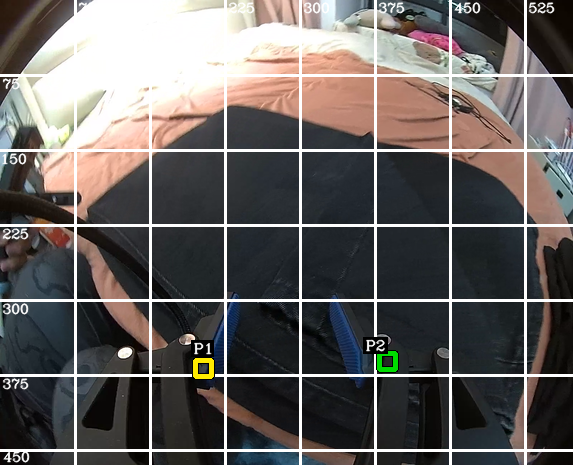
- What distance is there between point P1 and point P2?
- 60 millimeters
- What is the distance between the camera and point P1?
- 62 millimeters
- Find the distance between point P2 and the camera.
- 61 millimeters
